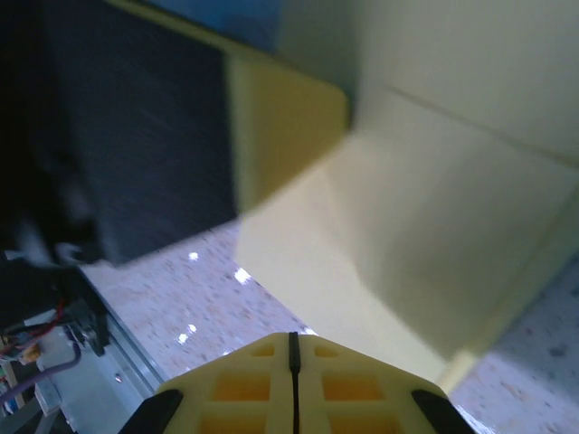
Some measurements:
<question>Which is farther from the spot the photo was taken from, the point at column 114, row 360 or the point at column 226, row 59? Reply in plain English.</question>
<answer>My answer is the point at column 114, row 360.</answer>
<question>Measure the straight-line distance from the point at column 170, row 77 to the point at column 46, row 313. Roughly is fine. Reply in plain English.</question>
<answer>I get 39 cm.</answer>
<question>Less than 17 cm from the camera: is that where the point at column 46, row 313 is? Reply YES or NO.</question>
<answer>NO</answer>
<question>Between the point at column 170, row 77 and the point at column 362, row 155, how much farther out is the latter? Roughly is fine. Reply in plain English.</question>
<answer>Around 4 cm deeper.</answer>
